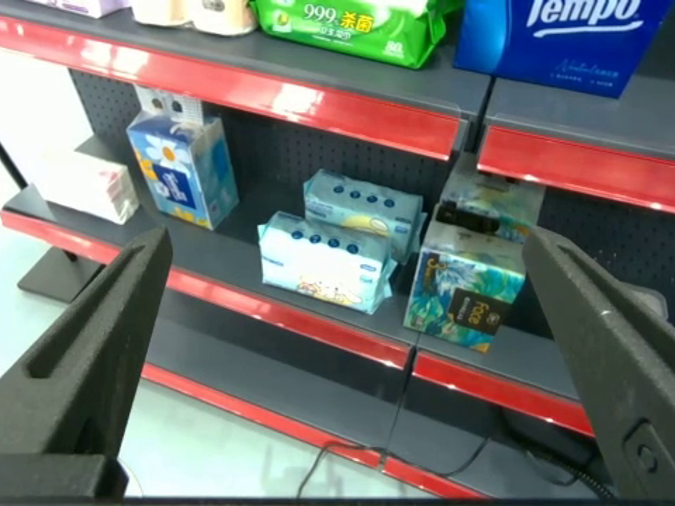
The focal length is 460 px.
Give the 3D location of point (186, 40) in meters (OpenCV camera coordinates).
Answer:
(-0.163, -0.230, 0.491)

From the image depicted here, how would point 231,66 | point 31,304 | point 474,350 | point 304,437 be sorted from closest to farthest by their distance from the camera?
point 231,66, point 474,350, point 304,437, point 31,304

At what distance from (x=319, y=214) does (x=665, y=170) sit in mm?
500

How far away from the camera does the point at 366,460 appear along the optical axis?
97.1 cm

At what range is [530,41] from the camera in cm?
42.8

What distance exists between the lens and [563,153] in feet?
1.309

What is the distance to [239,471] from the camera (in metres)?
1.018

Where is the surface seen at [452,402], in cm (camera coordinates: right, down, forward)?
(25.3, 33.1, 102.4)

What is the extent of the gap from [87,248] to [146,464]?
20.70 inches

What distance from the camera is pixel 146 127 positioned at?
0.743 m

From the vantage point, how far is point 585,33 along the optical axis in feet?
1.339

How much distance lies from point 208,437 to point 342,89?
912 millimetres

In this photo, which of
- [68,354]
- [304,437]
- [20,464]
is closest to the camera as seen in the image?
[20,464]

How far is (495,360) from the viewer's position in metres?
0.693

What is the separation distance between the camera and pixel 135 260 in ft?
0.357

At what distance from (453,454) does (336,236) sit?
21.85 inches

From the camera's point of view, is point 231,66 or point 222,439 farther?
point 222,439

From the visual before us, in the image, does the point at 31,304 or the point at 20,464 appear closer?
the point at 20,464

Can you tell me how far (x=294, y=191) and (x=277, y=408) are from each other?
466 millimetres

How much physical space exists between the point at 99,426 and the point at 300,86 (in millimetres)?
411

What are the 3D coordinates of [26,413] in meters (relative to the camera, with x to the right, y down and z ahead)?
(-0.049, 0.025, 0.069)

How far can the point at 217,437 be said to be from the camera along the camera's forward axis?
3.483 ft

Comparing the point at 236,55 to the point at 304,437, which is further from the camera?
the point at 304,437
